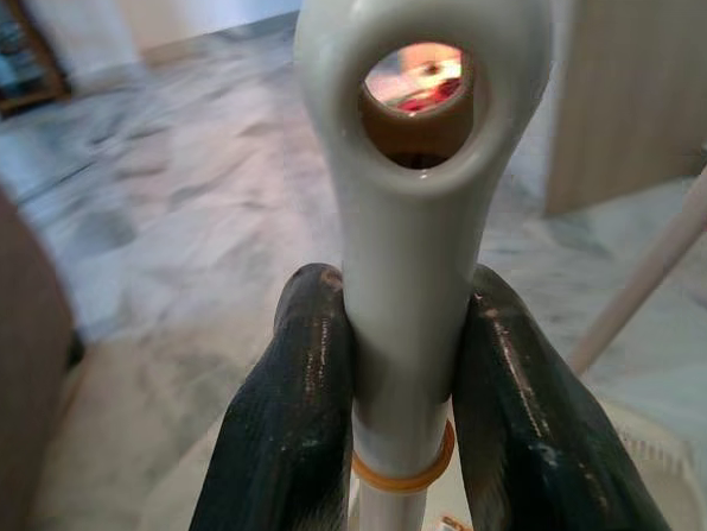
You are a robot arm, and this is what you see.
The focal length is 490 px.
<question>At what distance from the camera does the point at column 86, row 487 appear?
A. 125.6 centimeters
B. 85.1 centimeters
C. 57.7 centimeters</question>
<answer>B</answer>
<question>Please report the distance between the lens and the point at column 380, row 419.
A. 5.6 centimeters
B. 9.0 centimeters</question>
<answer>B</answer>
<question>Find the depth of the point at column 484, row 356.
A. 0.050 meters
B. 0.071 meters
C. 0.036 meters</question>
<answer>B</answer>
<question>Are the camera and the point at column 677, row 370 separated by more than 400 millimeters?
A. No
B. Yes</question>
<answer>B</answer>
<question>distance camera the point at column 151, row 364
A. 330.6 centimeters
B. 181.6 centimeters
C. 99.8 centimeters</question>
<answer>C</answer>
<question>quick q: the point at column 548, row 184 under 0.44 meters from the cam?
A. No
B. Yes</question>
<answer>A</answer>
